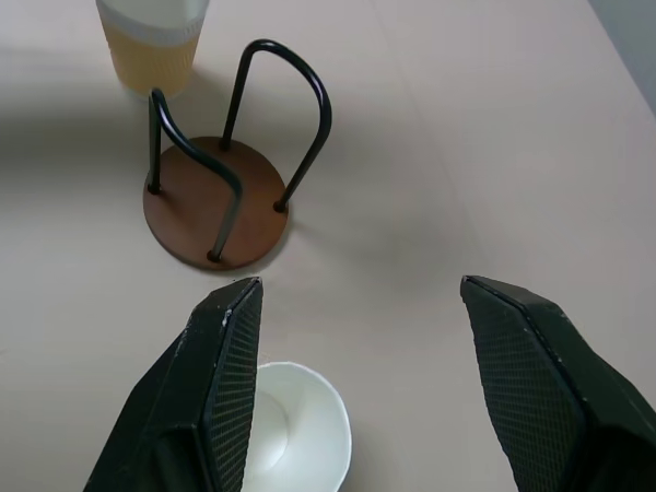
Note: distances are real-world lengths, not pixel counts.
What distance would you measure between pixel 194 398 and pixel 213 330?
0.014 m

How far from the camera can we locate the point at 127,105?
1.029 feet

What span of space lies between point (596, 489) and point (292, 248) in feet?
0.887

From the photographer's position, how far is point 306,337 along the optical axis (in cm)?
30.7

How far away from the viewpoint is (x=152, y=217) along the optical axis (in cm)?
29.1

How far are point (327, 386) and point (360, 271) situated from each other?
12.4cm

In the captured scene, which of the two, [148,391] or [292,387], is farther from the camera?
[292,387]

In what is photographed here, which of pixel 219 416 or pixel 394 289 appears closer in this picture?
pixel 219 416

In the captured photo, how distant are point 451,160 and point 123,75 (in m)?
0.287

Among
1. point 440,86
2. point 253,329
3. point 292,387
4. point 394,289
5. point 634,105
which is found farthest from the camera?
point 634,105

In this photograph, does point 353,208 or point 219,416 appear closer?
point 219,416

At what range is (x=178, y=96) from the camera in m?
0.328

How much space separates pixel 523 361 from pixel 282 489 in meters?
0.197

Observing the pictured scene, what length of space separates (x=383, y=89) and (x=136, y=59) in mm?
217

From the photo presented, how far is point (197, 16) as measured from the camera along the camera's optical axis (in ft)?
0.880

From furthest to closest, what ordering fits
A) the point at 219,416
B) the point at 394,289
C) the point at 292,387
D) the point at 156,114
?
the point at 394,289, the point at 292,387, the point at 156,114, the point at 219,416

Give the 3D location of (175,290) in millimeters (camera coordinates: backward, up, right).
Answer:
(-287, -30, -102)

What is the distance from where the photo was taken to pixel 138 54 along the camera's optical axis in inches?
11.14

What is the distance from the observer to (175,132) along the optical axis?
19.7 cm

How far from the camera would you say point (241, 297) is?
84 mm

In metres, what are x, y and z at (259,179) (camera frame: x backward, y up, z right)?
(-0.325, 0.050, -0.051)

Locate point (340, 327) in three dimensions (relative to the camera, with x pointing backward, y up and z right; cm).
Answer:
(-31.8, -6.0, 0.9)

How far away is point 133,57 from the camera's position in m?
0.286
